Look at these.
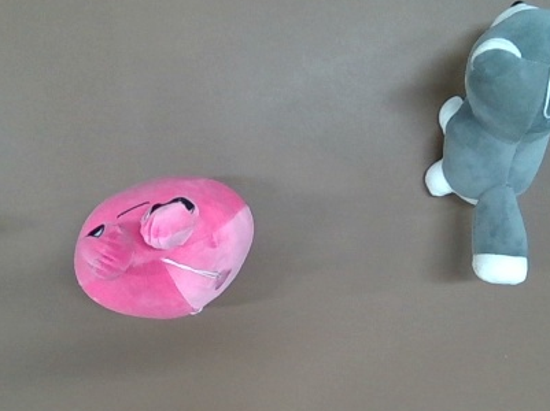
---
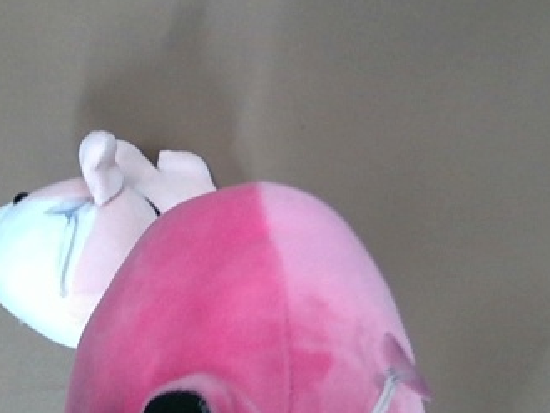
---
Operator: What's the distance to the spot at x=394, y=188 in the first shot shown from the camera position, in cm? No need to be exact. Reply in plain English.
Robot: Measured from the camera, the spot at x=394, y=188 in the first shot shown is 63 cm away.
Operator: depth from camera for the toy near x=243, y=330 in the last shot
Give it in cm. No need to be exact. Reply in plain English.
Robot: The camera sees the toy near x=243, y=330 in the last shot at a depth of 15 cm.
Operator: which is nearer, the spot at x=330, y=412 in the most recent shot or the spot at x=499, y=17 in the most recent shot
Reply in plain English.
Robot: In the depth comparison of the spot at x=330, y=412 in the most recent shot and the spot at x=499, y=17 in the most recent shot, the closer one is the spot at x=330, y=412 in the most recent shot.
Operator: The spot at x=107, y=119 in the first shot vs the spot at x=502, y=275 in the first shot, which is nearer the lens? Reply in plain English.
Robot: Comparing the spot at x=107, y=119 in the first shot and the spot at x=502, y=275 in the first shot, the smaller distance from the camera belongs to the spot at x=502, y=275 in the first shot.
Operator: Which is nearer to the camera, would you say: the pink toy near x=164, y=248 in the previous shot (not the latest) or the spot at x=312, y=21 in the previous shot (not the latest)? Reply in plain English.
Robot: Of the pink toy near x=164, y=248 in the previous shot (not the latest) and the spot at x=312, y=21 in the previous shot (not the latest), the camera is closer to the pink toy near x=164, y=248 in the previous shot (not the latest).
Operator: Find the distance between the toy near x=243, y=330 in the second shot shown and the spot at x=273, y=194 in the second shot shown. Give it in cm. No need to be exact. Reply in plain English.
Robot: The distance of the toy near x=243, y=330 in the second shot shown from the spot at x=273, y=194 in the second shot shown is about 5 cm.
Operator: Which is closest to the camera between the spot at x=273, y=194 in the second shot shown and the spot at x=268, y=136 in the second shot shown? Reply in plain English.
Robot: Between the spot at x=273, y=194 in the second shot shown and the spot at x=268, y=136 in the second shot shown, the one that comes first in depth is the spot at x=273, y=194 in the second shot shown.
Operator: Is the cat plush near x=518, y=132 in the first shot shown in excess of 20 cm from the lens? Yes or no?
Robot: yes
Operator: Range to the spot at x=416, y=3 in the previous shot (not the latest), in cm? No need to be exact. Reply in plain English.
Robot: The depth of the spot at x=416, y=3 in the previous shot (not the latest) is 61 cm.
